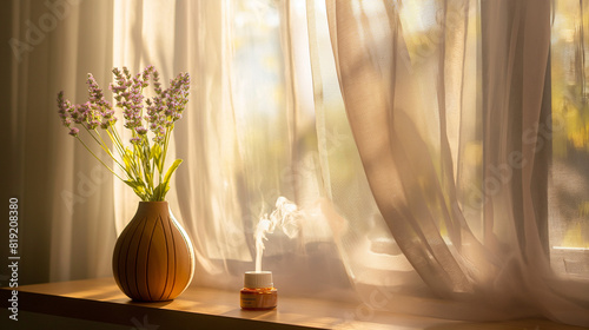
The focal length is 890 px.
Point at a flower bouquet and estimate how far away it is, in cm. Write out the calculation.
Position in the image: (145, 172)
Edge pixels: (121, 71), (161, 299)
Apparent span = √((161 − 121)² + (299 − 71)²) = 231 px
Real span ≈ 35.4 cm
Distance from the camera = focal length × real span ÷ apparent span = 890 × 35.4 ÷ 231 = 136.4 cm
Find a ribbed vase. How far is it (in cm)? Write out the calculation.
Position in the image: (153, 255)
Edge pixels: (152, 301), (154, 202)
Apparent span = √((154 − 152)² + (301 − 202)²) = 99 px
Real span ≈ 14.8 cm
Distance from the camera = focal length × real span ÷ apparent span = 890 × 14.8 ÷ 99 = 133.1 cm
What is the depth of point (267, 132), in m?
1.44
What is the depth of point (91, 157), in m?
1.59
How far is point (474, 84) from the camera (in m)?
1.24
